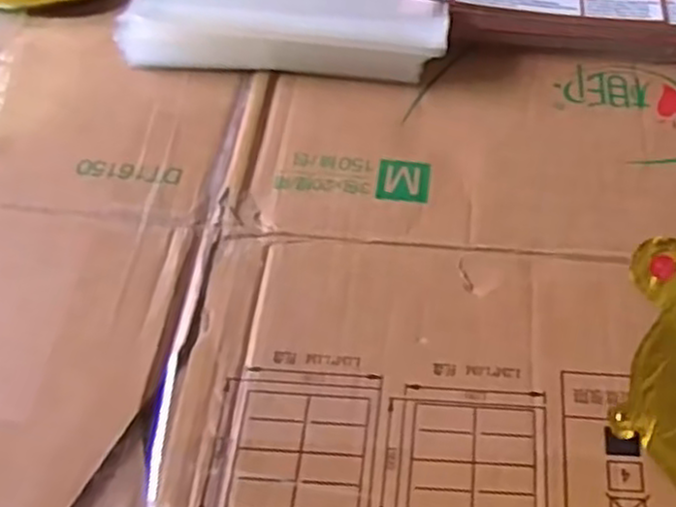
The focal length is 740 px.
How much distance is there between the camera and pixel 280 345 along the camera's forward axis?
1.408ft

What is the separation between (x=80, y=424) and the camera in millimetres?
416

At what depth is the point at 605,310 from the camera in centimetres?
41.9

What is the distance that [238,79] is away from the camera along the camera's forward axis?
0.554 metres

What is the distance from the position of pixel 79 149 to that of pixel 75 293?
0.367 feet

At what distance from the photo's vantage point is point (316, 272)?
45.2 cm

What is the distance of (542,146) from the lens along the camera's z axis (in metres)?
0.495

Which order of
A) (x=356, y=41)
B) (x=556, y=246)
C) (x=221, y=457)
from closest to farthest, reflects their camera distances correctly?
(x=221, y=457)
(x=556, y=246)
(x=356, y=41)

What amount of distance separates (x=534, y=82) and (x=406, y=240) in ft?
0.563

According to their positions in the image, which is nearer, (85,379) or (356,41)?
(85,379)

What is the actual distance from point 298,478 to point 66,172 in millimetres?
255

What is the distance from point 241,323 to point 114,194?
0.419ft

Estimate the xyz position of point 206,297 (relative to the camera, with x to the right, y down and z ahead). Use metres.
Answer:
(-0.074, 0.025, 0.452)

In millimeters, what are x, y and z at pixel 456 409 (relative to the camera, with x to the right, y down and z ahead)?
(65, 85, 401)

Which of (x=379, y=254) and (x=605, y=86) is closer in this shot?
(x=379, y=254)

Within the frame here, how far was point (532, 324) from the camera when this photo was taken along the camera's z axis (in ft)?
1.382

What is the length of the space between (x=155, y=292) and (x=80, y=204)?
0.275ft

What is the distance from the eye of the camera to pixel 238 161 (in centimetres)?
50.7

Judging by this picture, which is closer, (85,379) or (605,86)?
(85,379)

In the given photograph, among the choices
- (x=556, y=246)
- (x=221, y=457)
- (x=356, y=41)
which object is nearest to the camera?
(x=221, y=457)

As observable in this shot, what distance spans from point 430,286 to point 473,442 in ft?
0.315

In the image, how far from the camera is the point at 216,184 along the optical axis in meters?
0.498

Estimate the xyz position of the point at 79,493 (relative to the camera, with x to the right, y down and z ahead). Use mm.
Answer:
(-125, 119, 397)
